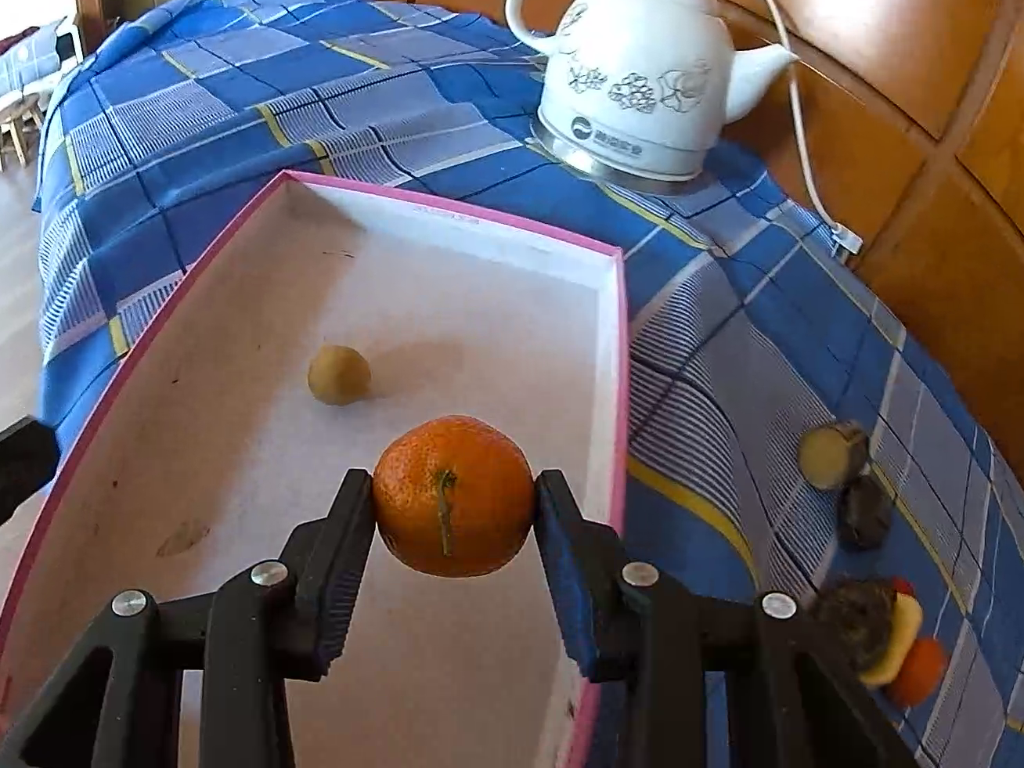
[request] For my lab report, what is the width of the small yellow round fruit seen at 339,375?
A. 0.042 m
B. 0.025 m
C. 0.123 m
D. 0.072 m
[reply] B.
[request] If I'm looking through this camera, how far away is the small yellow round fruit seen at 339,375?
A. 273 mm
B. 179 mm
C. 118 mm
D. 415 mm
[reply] B.
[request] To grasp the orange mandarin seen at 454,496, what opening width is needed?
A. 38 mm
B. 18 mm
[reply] A.
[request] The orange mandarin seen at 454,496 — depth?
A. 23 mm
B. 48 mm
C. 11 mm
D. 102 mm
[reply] D.
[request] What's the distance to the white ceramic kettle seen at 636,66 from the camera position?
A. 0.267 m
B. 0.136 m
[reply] A.
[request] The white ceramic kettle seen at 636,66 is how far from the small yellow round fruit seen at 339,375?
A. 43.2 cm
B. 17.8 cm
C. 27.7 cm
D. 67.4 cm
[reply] C.
